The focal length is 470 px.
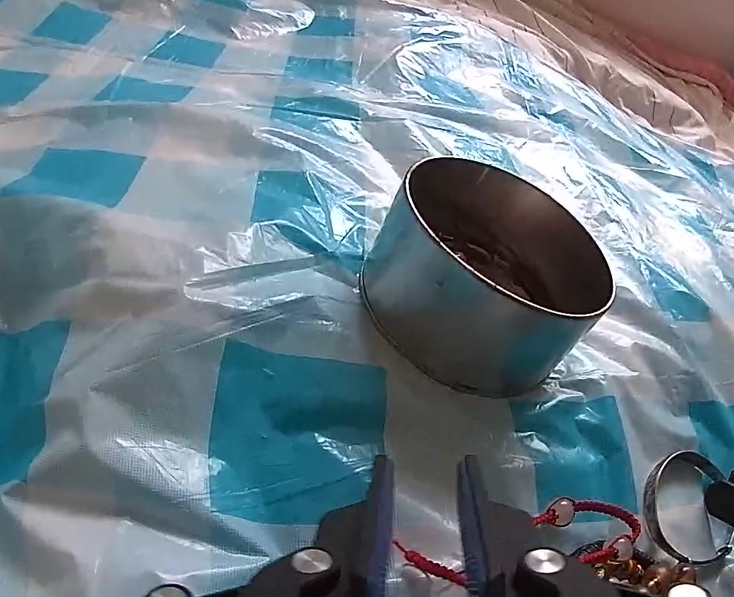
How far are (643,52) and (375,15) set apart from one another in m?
0.80

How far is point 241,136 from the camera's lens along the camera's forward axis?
0.23 metres

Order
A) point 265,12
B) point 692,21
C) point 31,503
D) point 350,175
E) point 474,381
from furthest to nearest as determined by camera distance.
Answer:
point 692,21 → point 265,12 → point 350,175 → point 474,381 → point 31,503

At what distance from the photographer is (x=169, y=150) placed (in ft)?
0.69

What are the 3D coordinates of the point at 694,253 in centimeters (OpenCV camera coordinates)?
(25.0, -4.2, 30.1)

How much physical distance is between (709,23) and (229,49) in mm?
1193

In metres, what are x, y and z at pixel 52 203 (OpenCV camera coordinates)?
(-0.121, -0.039, 0.150)

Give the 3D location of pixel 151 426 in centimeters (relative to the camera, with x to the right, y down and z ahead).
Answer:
(-6.2, 3.4, 12.1)

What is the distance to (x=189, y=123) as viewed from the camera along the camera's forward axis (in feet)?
0.75

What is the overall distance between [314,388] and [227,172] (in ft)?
0.39

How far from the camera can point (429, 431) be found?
0.16m

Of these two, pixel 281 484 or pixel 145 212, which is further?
pixel 145 212

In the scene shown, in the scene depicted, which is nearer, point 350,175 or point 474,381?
point 474,381

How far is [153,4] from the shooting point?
1.108ft

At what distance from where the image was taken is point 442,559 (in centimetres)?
12.4

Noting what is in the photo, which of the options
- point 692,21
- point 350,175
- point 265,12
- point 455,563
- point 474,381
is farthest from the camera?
point 692,21

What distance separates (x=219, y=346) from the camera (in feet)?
0.47

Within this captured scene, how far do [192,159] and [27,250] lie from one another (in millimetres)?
92

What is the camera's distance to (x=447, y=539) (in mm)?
130

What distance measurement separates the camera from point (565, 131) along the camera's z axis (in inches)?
15.89

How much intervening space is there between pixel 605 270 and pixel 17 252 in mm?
242

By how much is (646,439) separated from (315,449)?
14.8 centimetres

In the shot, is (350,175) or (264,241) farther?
(350,175)
